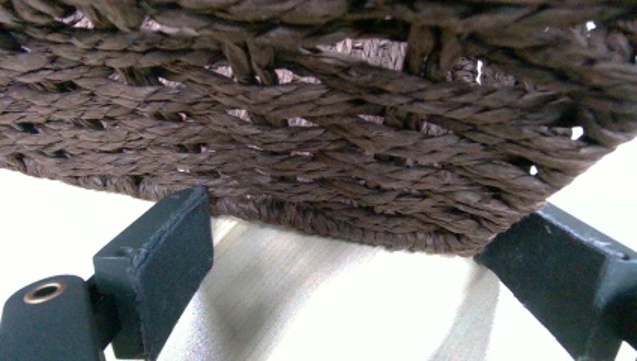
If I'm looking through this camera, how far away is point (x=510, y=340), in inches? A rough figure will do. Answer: 4
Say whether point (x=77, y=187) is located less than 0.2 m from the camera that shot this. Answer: yes
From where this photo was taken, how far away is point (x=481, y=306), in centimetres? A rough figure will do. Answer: 10
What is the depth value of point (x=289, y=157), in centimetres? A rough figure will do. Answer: 7
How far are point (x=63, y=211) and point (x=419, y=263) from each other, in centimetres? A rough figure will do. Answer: 12
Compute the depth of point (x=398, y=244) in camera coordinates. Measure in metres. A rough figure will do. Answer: 0.10
